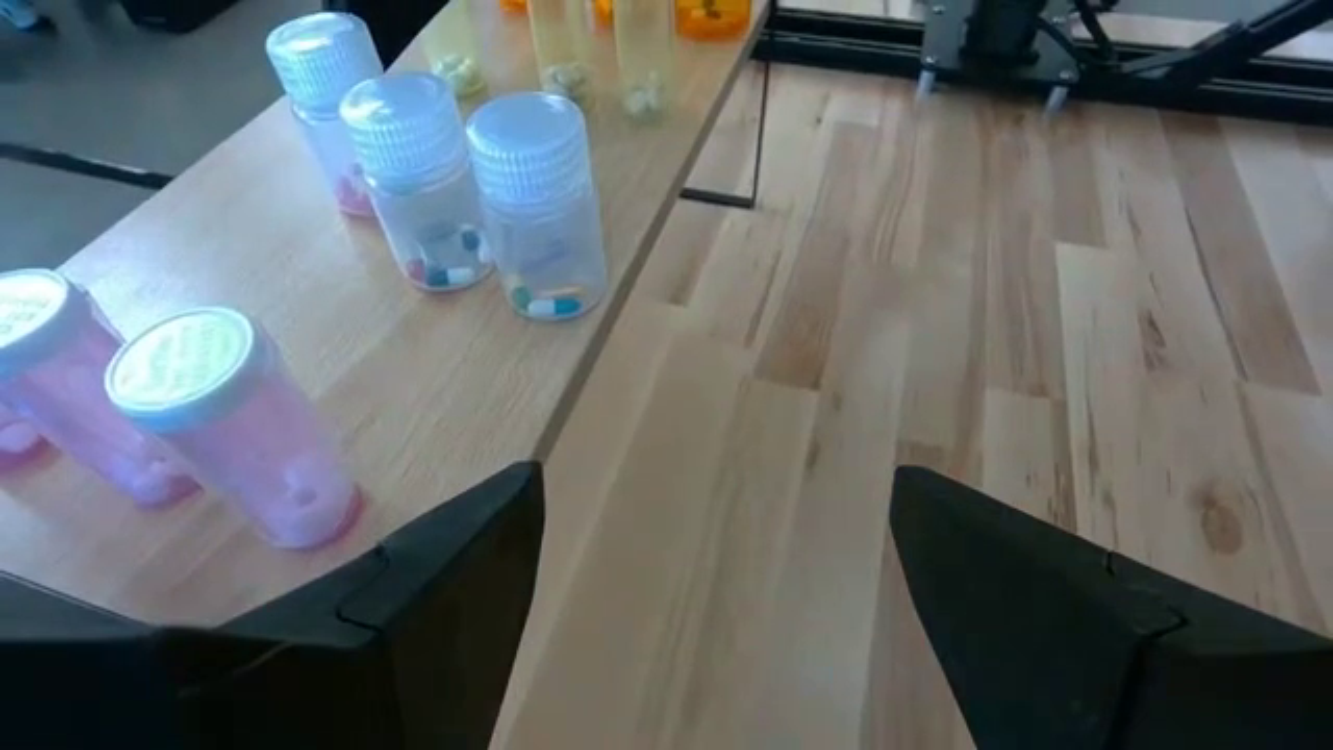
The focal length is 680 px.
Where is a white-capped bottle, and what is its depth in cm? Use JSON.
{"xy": [400, 107], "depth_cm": 18.8}
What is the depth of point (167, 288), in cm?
22.8
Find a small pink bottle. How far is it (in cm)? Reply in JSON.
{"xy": [200, 386], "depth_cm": 12.3}
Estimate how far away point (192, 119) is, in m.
2.08
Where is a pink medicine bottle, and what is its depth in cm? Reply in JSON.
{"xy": [321, 48], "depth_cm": 21.6}
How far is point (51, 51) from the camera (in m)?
2.37
